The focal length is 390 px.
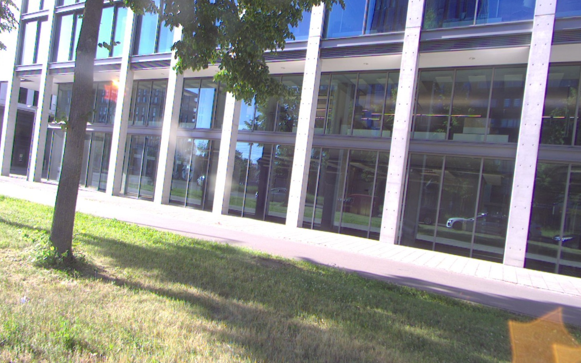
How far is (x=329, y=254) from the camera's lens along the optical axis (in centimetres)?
1027

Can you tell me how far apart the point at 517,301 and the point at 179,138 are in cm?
1773

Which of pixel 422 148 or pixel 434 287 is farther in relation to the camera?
pixel 422 148

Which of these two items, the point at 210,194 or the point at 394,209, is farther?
the point at 210,194

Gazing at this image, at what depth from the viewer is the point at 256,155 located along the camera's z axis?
20.8m

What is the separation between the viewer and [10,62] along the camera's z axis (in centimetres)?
2657

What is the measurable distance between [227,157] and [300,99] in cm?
1150

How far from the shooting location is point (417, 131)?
17035mm

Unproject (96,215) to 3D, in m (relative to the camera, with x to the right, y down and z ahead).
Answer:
(-6.34, 1.06, 12.44)

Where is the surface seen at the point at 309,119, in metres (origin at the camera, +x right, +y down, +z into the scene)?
(0.71, -2.34, 15.53)

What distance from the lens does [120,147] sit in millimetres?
20827

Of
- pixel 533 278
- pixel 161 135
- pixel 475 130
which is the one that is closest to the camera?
pixel 533 278

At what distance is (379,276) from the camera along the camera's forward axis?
8.32 meters

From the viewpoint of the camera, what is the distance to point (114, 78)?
76.0 feet

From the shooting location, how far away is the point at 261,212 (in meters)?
20.4

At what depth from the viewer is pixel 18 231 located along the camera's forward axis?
285 inches

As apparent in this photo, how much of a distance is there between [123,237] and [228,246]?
2327 millimetres

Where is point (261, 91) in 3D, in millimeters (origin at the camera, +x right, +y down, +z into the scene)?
(-450, -1301, 5941)

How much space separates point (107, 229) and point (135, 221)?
9.82ft

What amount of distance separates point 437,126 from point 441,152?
1119 centimetres

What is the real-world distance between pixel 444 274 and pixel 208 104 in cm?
1566

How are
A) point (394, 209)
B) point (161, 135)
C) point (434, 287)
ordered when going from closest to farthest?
1. point (434, 287)
2. point (394, 209)
3. point (161, 135)

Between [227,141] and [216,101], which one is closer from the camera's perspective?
[227,141]
